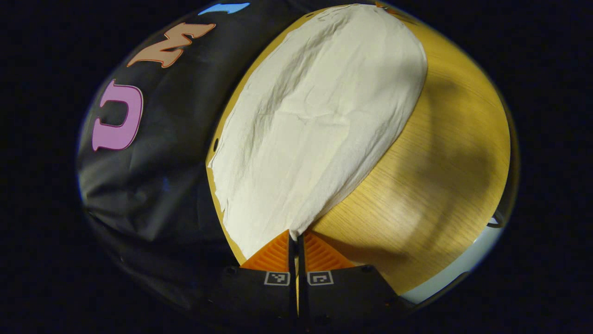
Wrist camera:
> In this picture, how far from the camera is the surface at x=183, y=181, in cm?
about 52.7cm
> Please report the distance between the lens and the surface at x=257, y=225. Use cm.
about 18.5cm
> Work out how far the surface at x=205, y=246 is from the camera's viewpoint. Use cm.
about 58.2cm
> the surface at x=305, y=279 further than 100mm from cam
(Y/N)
N
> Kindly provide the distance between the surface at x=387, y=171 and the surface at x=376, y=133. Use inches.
about 1.3in
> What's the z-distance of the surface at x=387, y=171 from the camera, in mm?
about 94mm
